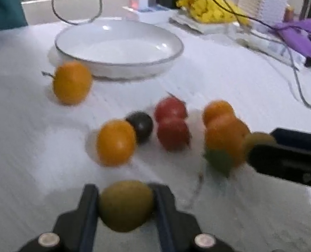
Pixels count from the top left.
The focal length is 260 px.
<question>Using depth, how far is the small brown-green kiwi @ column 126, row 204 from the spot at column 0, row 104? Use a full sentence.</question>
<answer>From the small brown-green kiwi @ column 126, row 204 to the spot at column 0, row 104 it is 8.1 in.</answer>
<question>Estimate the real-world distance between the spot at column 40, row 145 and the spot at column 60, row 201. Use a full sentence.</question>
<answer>A straight line from the spot at column 40, row 145 to the spot at column 60, row 201 would be 2.4 in long.</answer>
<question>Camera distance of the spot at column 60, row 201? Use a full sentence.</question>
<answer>The distance from the camera to the spot at column 60, row 201 is 6.4 in.</answer>
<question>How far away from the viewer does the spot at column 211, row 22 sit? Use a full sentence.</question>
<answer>The depth of the spot at column 211, row 22 is 19.1 in.</answer>
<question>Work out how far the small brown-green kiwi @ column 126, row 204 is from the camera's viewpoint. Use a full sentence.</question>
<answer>Seen from the camera, the small brown-green kiwi @ column 126, row 204 lies at a depth of 4.1 in.</answer>
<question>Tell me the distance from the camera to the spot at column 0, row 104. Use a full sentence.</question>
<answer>Along the camera's viewing axis, the spot at column 0, row 104 is 9.1 in out.</answer>
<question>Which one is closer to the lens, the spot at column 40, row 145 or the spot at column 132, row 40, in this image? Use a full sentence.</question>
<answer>When the spot at column 40, row 145 and the spot at column 132, row 40 are compared by distance to the camera, the closer is the spot at column 40, row 145.</answer>
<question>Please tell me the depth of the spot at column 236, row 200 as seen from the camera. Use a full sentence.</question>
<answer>From the viewpoint of this photo, the spot at column 236, row 200 is 7.3 in away.</answer>
